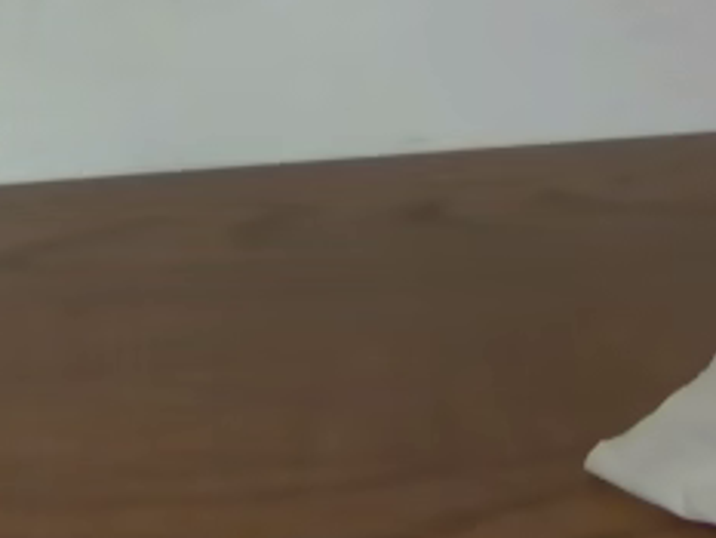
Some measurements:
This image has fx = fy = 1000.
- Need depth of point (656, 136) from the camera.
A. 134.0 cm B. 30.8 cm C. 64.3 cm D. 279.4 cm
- C.
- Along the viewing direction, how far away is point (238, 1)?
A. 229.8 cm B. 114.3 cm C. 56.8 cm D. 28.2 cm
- C.
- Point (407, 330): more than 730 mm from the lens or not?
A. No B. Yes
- A.
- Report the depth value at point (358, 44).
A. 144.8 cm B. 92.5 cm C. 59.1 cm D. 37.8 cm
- C.
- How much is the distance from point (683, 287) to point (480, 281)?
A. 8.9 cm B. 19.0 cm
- A.
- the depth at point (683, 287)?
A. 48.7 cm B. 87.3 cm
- A.
